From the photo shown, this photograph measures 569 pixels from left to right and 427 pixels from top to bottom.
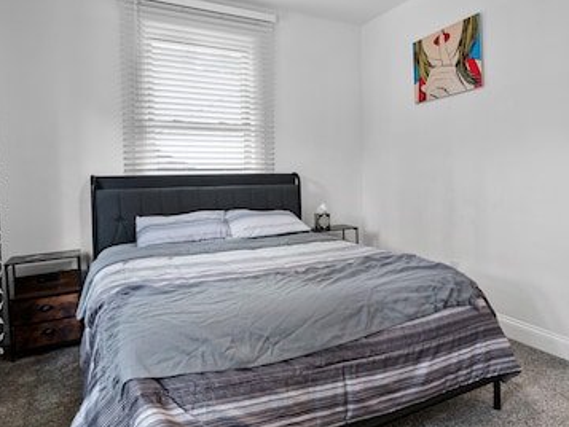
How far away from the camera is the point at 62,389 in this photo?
2.73 m

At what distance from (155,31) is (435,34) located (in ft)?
7.56

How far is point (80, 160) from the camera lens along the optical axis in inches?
142

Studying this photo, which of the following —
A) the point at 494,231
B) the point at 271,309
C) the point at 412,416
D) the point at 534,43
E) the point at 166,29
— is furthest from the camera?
the point at 166,29

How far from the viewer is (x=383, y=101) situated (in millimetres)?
4206

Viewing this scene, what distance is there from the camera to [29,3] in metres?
3.37

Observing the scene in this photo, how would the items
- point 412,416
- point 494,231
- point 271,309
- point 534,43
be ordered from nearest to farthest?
point 271,309 → point 412,416 → point 534,43 → point 494,231

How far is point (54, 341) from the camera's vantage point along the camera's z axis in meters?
3.28

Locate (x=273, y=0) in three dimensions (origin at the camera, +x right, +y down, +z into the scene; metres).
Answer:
(-0.09, -1.90, 3.86)

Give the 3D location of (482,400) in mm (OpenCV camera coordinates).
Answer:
(1009, 941, 2261)

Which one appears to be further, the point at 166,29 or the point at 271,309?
the point at 166,29

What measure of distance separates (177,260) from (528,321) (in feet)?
7.55

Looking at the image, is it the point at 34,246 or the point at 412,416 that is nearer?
the point at 412,416

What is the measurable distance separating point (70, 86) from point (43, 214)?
3.16ft

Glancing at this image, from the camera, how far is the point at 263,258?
2629 mm

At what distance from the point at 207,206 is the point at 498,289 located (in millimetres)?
2344

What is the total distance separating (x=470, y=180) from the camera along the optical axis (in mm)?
3274

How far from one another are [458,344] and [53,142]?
312 centimetres

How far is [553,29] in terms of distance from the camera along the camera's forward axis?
250cm

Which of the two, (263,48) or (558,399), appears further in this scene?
(263,48)

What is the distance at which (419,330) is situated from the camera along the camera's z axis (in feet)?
6.20

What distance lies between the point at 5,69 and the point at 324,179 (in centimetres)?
269

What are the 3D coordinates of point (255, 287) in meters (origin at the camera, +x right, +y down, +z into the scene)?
(-0.11, 0.32, 2.05)
